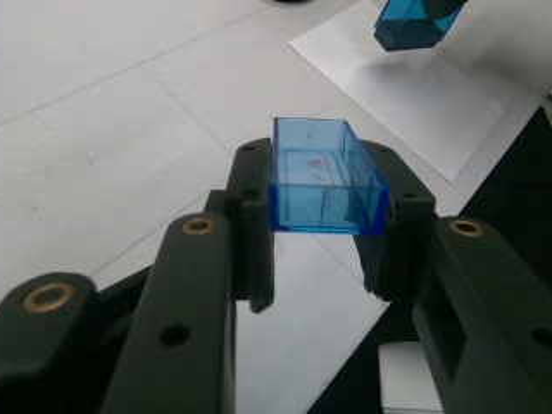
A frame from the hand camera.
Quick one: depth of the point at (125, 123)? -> roughly 0.206 meters
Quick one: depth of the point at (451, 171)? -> roughly 0.247 meters
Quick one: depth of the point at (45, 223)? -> roughly 0.171 meters
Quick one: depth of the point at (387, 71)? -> roughly 0.278 meters
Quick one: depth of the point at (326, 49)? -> roughly 0.274 meters
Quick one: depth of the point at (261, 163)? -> roughly 0.101 meters
